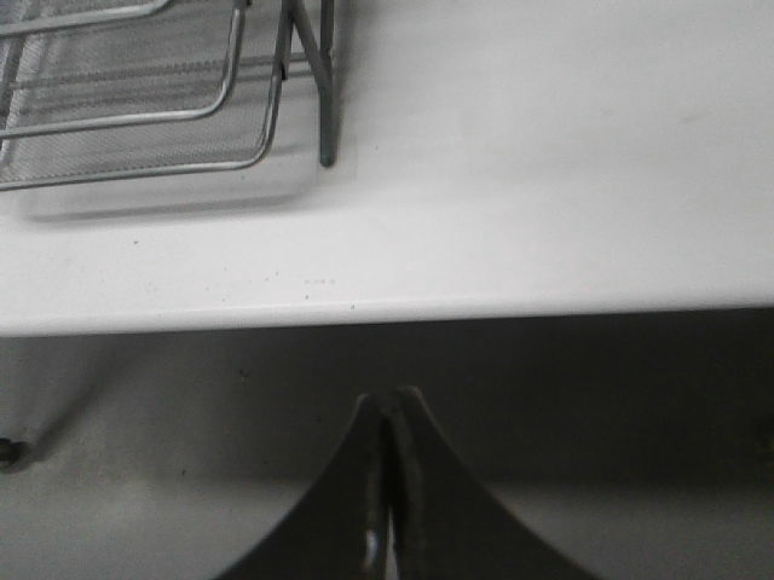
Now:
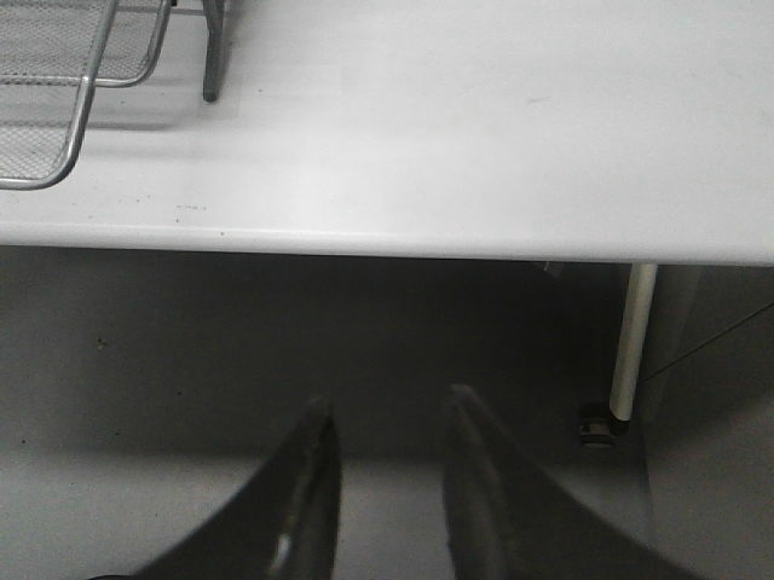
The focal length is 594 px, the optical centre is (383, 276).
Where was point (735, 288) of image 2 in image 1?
out of view
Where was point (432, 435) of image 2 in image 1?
[581, 458]
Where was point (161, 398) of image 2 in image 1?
[302, 426]
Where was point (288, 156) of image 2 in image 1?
[411, 216]
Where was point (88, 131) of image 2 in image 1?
[212, 212]
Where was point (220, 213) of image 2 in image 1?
[348, 285]
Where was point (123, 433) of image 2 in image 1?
[271, 462]
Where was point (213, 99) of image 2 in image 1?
[330, 163]
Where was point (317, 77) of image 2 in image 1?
[434, 125]
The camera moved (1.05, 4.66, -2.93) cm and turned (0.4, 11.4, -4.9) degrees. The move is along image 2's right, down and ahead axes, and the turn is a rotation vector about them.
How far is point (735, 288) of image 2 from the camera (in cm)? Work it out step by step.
Same point in image 1: out of view, so can't triangulate
Estimated depth ≈ 68.7 cm
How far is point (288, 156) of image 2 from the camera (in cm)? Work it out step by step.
Same point in image 1: (411, 216)
Lens distortion: small
With the camera's turn undone = (411, 216) rotated by (-0.4, -11.4, 4.9) degrees = (297, 217)
Parallax in y = 217 - 156 = 61 px
Pixels from centre = 217 - 276 = -59 px
Depth = (focal length · move down - pixels from centre · move ahead) / parallax = (594 · 4.66 - (-59) · (-2.93)) / 61 = (2768.04 - 172.87) / 61 = 2595.17 / 61 = 42.5 cm
